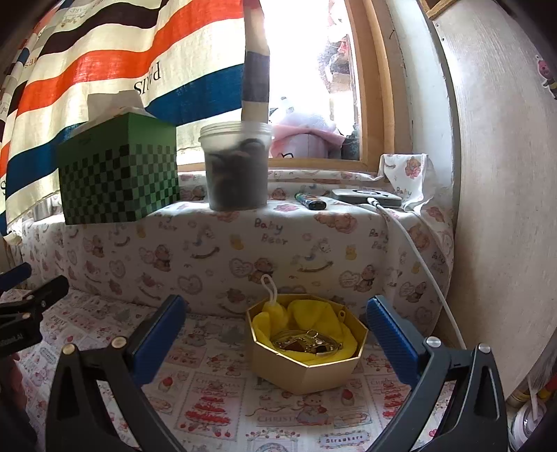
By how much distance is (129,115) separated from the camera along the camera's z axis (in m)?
0.17

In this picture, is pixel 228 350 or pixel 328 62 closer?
pixel 228 350

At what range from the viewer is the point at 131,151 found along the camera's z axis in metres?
0.19

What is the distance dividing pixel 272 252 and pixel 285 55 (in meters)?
0.44

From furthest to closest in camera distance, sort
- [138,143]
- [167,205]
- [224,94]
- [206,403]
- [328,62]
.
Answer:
[328,62] > [167,205] > [224,94] > [138,143] > [206,403]

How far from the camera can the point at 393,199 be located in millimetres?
254

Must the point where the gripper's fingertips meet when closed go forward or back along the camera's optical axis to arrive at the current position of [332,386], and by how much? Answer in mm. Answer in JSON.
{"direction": "forward", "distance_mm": 25}

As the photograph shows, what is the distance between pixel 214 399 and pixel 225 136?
0.885 feet

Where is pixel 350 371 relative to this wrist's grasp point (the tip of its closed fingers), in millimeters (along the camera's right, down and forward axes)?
(64, 85, 24)

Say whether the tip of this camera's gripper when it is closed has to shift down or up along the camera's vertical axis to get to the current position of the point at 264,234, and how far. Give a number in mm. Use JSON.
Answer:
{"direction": "up", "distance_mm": 36}

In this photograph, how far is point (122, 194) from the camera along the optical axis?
20.2 cm

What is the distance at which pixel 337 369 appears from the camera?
0.15 meters

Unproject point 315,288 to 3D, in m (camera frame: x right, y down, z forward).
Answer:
(0.047, 0.066, 0.253)

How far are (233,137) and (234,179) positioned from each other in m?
0.05

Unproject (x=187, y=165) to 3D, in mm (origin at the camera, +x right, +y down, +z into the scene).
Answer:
(-164, -128, 355)

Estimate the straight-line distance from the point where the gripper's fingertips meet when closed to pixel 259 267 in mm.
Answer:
123

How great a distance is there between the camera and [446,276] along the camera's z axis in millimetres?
211

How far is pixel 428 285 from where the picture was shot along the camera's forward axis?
9.90 inches

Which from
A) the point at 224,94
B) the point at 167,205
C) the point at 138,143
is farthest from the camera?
the point at 167,205

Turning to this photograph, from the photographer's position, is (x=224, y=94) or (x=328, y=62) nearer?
(x=224, y=94)

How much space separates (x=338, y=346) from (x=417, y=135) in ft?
1.15

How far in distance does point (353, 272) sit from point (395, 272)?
54mm

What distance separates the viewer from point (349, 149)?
40.3 centimetres

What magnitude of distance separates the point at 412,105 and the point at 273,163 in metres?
0.29

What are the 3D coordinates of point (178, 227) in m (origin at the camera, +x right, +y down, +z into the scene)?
(-0.117, -0.009, 0.237)

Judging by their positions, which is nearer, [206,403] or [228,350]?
[206,403]

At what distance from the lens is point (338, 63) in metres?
0.35
